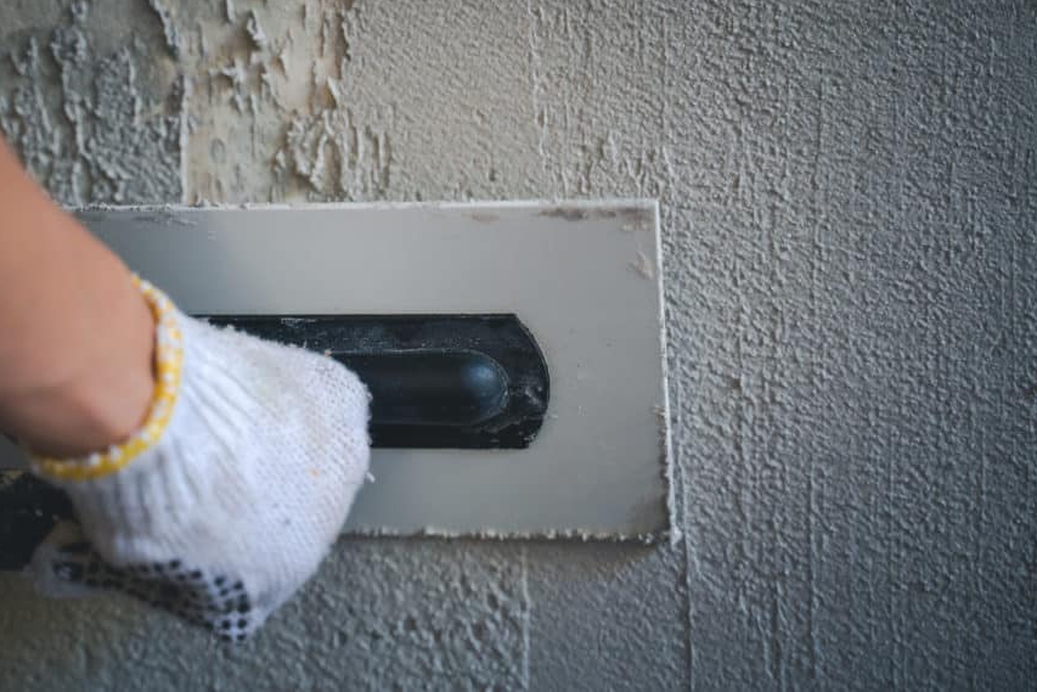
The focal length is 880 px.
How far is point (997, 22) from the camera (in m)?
0.290
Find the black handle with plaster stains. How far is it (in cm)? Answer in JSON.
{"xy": [379, 349], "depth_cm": 30.2}
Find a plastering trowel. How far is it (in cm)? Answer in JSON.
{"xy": [416, 325], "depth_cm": 30.5}
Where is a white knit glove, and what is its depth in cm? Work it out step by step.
Position in the image: (214, 480)
Edges: (48, 592), (336, 364)
Span in pixels = √((336 − 48)² + (592 − 364)²) = 367 px
Actual span ≈ 10.6 cm
Distance = focal length × actual span / span in pixels = 880 × 10.6 / 367 = 25.4 cm
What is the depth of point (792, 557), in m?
0.309
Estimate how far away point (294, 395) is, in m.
0.271
